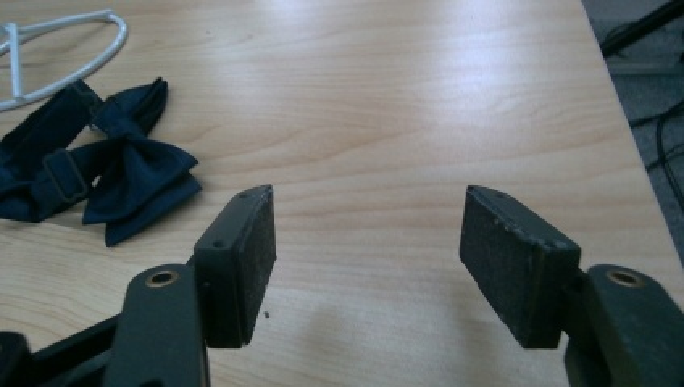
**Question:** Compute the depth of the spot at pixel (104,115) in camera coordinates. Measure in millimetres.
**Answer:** 184 millimetres

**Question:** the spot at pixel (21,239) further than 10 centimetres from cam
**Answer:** Yes

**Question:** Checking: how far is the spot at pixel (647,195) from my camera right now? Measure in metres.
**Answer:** 0.128 metres

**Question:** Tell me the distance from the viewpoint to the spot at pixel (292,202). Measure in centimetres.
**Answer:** 15.4 centimetres

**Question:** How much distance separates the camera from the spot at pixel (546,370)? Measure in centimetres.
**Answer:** 10.1 centimetres

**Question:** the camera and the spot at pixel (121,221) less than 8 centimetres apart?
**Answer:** No

